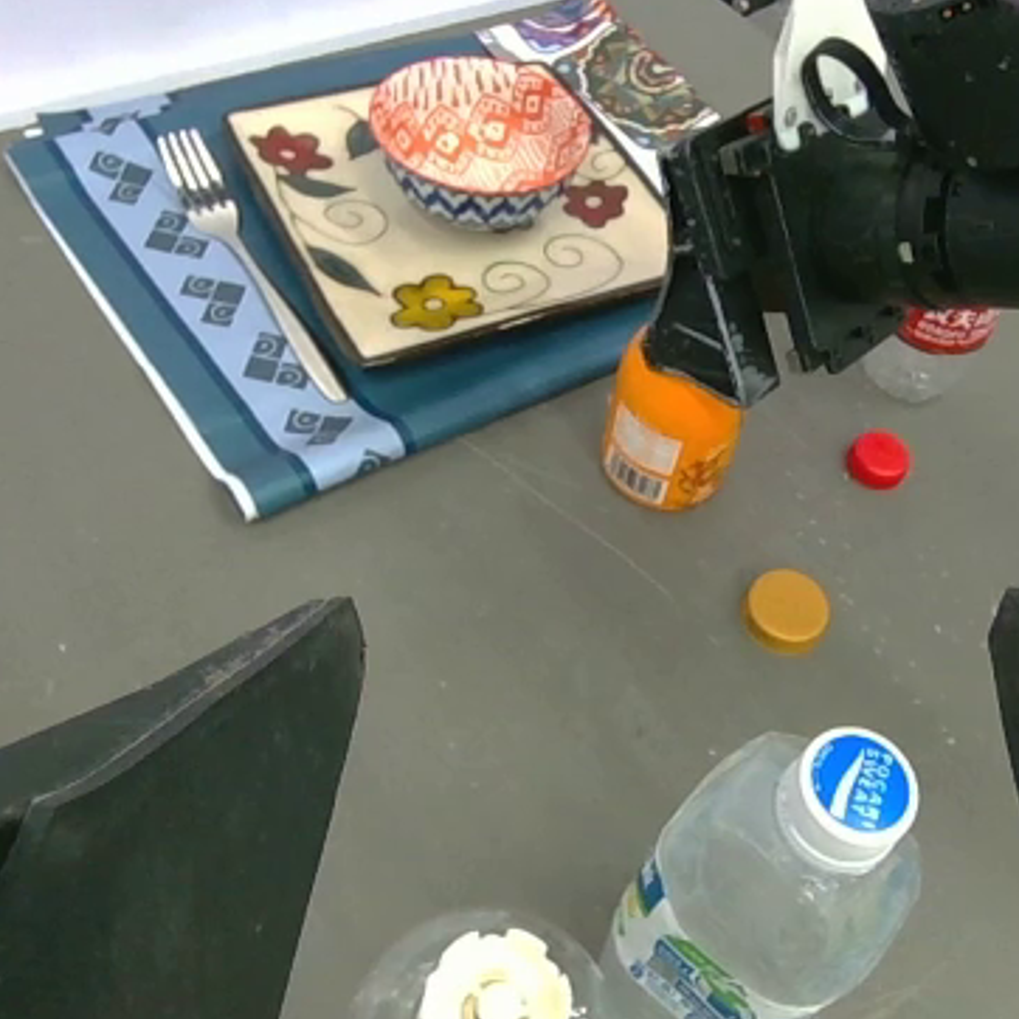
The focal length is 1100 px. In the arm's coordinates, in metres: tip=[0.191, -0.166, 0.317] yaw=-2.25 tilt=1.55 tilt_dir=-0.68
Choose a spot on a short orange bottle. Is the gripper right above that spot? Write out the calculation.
Short orange bottle: at (671, 429)
Spot straight below the gripper: (556, 958)
Error right in the picture ≈ 0.040 m
Error up in the picture ≈ 0.246 m
Picture right, in the arm's axes = (cos(yaw), sin(yaw)) = (cos(-2.25), sin(-2.25)) = (-0.628, -0.778)
Picture up, in the arm's axes = (-sin(yaw), cos(yaw)) = (0.778, -0.628)
Move = error right × picture right + error up × picture up = 0.040 × (-0.628, -0.778) + 0.246 × (0.778, -0.628) = (0.166, -0.186) m
Target = tip + move = (0.191, -0.166) + (0.166, -0.186) = (0.357, -0.352) m
Distance to move = √(0.166² + (-0.186)²) = 0.249 m
Lined up (within 0.02 m)? 0.249 ≥ 0.02, so no
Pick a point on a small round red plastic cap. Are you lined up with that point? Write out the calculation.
Small round red plastic cap: at (879, 463)
Spot straight below the gripper: (556, 958)
Error right in the picture ≈ 0.160 m
Error up in the picture ≈ 0.290 m
Picture right, in the arm's axes = (cos(yaw), sin(yaw)) = (cos(-2.25), sin(-2.25)) = (-0.628, -0.778)
Picture up, in the arm's axes = (-sin(yaw), cos(yaw)) = (0.778, -0.628)
Move = error right × picture right + error up × picture up = 0.160 × (-0.628, -0.778) + 0.290 × (0.778, -0.628) = (0.125, -0.307) m
Target = tip + move = (0.191, -0.166) + (0.125, -0.307) = (0.316, -0.473) m
Distance to move = √(0.125² + (-0.307)²) = 0.331 m
Lined up (within 0.02 m)? 0.331 ≥ 0.02, so no
